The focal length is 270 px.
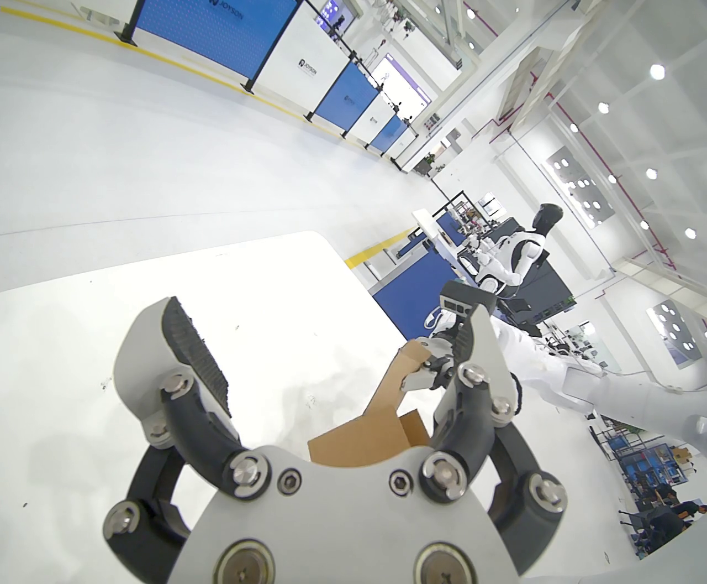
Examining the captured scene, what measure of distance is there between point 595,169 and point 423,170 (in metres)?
3.611

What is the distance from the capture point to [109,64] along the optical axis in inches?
63.15

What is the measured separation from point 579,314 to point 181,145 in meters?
7.486

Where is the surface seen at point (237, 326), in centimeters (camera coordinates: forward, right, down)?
(41.3, -16.7, 4.3)

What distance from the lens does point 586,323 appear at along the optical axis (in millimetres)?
5497

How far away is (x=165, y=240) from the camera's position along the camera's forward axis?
3.955 ft

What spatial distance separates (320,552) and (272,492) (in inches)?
0.60

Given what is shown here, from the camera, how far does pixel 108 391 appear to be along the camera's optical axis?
25.8 cm

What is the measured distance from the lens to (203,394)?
78mm

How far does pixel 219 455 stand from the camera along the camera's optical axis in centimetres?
6.3

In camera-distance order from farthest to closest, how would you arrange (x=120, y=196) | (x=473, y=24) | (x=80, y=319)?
(x=473, y=24)
(x=120, y=196)
(x=80, y=319)

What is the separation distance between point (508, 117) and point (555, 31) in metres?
2.322

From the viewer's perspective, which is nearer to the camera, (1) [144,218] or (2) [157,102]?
(1) [144,218]

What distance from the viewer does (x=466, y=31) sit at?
4892 mm

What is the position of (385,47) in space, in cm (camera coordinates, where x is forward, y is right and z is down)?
(493.7, 81.1, -493.1)

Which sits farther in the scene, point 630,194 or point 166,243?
point 630,194

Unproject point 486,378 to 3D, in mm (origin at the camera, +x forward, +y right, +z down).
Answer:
(86, 47, 26)

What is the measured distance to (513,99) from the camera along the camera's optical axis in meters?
5.597

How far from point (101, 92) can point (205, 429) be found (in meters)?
2.332

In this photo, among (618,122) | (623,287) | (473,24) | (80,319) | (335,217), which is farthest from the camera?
(623,287)

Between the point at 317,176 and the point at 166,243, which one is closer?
the point at 166,243

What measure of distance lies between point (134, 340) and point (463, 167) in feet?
25.145

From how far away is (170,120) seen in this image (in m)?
1.734
